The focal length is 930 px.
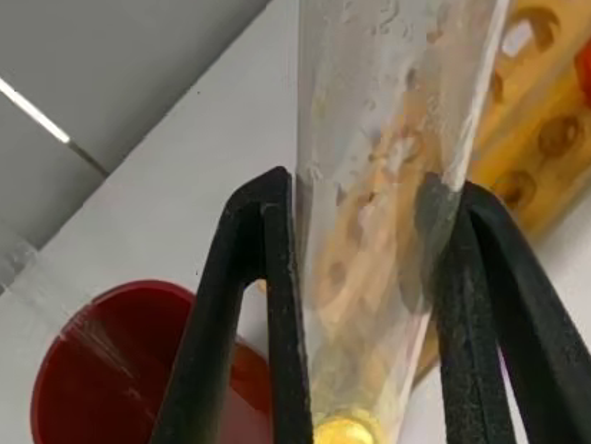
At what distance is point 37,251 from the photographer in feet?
1.67

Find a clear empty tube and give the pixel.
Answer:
(10, 262)

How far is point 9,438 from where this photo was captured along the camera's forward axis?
1.505 ft

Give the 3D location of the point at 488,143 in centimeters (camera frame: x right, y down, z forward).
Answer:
(6.6, -2.7, 31.9)

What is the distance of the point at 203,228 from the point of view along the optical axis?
46.3 centimetres

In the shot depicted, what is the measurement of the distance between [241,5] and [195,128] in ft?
0.25

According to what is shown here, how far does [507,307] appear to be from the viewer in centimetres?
11.0

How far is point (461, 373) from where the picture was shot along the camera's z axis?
3.91 inches

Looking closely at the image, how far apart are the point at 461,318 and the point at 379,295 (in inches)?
0.71

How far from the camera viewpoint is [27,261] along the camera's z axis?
51.2 centimetres

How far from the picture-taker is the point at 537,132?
38.8 cm

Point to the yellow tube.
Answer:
[374,156]

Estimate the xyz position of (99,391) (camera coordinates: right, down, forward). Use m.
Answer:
(-0.078, 0.067, 0.364)

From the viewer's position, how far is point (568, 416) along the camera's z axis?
91 millimetres
